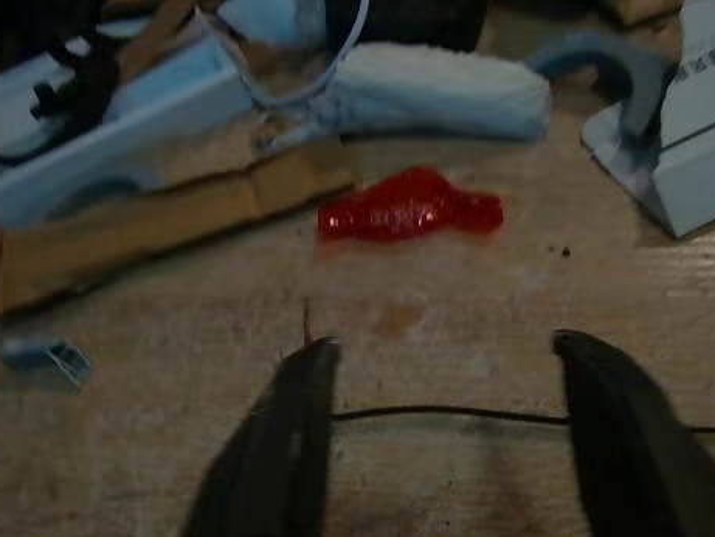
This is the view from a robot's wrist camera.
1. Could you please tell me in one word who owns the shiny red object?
Unknown
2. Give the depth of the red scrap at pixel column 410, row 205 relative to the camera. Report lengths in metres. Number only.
0.207
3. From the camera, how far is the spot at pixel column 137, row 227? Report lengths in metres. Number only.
0.227
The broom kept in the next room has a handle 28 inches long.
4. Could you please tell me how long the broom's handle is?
The broom's handle is 28 inches long.
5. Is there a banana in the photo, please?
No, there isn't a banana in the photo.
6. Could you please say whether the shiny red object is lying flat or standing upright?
It is lying flat on the surface.
